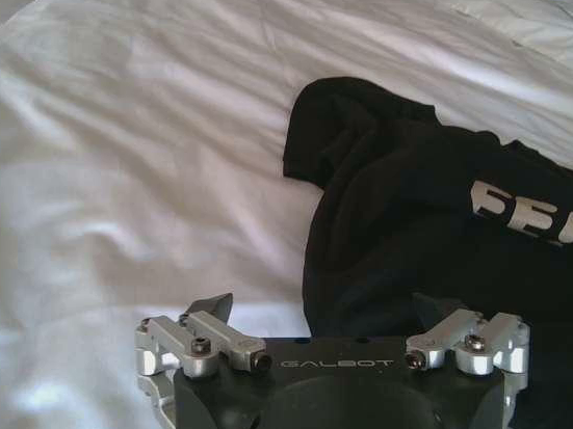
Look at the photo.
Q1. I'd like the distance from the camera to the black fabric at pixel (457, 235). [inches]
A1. around 13.3 inches

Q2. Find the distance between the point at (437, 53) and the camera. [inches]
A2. around 29.8 inches

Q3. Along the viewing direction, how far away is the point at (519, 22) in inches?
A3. around 41.3 inches

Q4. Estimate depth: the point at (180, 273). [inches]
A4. around 10.9 inches

